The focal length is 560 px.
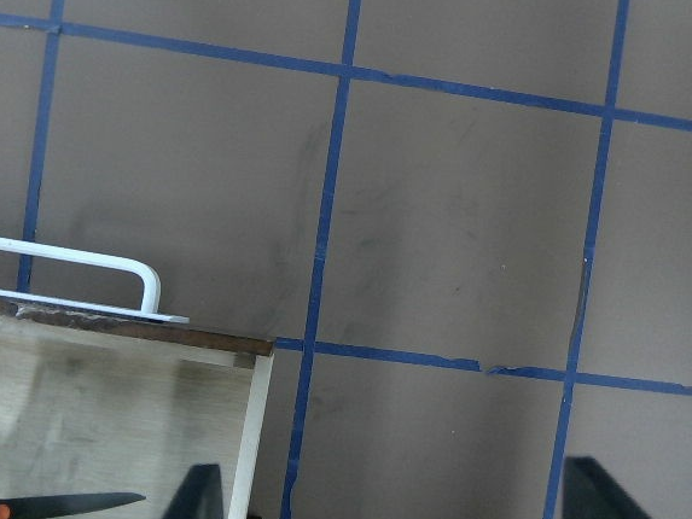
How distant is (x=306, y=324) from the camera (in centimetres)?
48.8

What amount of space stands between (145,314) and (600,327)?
0.39 meters

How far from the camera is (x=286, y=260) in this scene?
484mm

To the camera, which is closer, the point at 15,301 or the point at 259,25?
the point at 15,301

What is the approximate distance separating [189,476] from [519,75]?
1.493 feet

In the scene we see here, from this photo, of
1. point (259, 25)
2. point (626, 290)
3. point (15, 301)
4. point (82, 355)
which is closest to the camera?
point (15, 301)

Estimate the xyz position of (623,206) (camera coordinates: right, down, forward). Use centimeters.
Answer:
(25.1, -4.7, 50.1)

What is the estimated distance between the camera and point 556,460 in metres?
0.51

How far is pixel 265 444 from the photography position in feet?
1.61

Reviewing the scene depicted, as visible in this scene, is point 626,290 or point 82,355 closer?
point 82,355

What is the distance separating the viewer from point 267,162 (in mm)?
480

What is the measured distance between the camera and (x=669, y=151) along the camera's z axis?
19.73 inches

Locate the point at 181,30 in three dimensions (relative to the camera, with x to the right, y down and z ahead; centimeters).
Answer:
(-13.8, -19.2, 47.0)

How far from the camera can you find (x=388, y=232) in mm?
489

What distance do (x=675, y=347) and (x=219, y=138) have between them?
453mm

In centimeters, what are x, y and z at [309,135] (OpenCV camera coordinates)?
(-3.1, -10.6, 48.1)

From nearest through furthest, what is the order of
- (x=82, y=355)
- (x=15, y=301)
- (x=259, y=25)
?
(x=15, y=301) < (x=82, y=355) < (x=259, y=25)

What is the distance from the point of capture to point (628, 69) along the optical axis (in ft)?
1.62

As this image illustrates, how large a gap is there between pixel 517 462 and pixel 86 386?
36.9 cm

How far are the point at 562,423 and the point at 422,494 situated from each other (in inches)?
5.64

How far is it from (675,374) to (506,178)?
0.24m

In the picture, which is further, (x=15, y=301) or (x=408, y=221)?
(x=408, y=221)

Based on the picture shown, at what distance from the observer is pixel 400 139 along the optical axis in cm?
48.6
